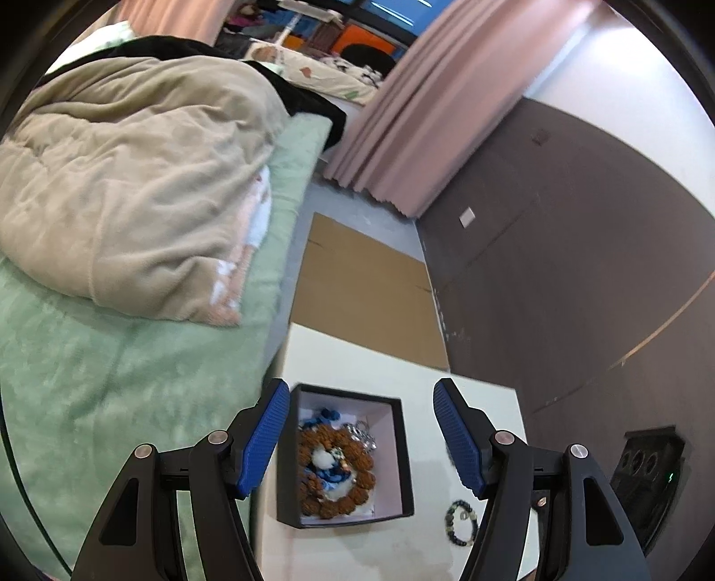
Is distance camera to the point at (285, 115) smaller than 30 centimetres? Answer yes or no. No
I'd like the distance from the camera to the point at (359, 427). Approximately 27.6 centimetres
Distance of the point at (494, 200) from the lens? Approximately 115.7 centimetres
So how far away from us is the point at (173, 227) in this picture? Approximately 22.9 centimetres
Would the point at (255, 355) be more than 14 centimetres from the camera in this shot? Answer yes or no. Yes
